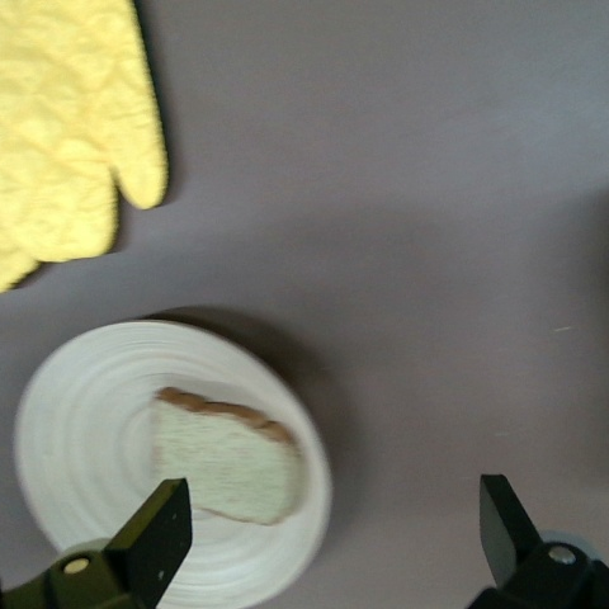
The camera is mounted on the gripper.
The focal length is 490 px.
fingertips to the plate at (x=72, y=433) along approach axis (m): 0.298
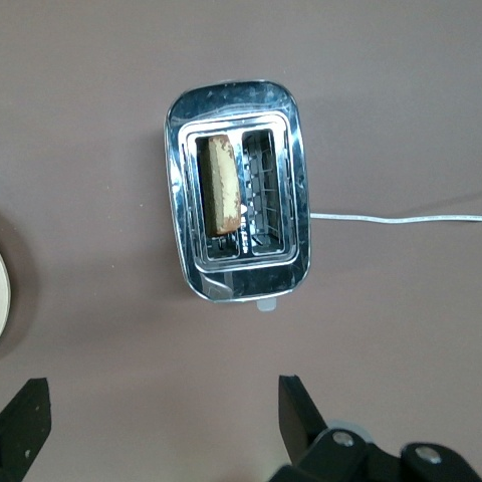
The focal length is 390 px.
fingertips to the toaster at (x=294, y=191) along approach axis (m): 0.281
